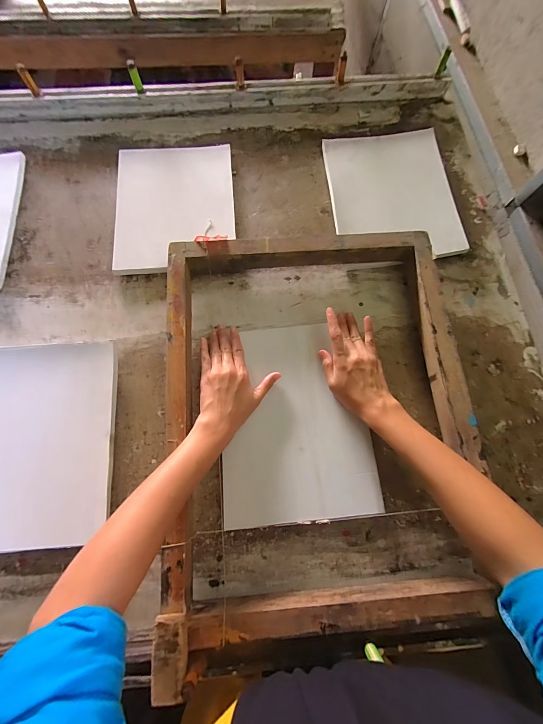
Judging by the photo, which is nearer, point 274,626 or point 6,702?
point 6,702

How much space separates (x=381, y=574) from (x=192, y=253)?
510 mm

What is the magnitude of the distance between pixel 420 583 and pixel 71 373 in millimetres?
539

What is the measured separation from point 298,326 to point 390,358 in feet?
0.491

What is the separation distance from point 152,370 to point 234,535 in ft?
0.851

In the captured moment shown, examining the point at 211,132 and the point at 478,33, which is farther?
the point at 478,33

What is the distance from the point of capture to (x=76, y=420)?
0.416 metres

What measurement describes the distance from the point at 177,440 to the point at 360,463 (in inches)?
9.57

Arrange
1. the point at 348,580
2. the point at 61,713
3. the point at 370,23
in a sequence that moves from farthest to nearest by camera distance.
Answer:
the point at 370,23
the point at 348,580
the point at 61,713

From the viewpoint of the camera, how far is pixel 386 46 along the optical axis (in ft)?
4.295

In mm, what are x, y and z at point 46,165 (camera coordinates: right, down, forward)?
(-420, -366, 560)

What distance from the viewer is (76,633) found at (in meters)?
0.204

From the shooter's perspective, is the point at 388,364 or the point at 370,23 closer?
the point at 388,364

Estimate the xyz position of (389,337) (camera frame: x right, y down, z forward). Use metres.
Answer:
(0.183, -0.039, 0.468)

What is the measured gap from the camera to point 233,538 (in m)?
0.390

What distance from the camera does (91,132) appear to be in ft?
1.923

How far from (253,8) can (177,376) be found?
3.143 feet

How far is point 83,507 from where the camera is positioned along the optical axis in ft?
1.268

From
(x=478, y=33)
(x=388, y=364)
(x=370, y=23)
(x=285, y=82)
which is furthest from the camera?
(x=370, y=23)

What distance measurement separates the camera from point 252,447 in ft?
1.351

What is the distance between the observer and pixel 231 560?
0.384m

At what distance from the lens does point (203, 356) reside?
16.70 inches

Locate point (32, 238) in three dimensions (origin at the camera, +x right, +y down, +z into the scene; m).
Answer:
(-0.410, -0.212, 0.515)
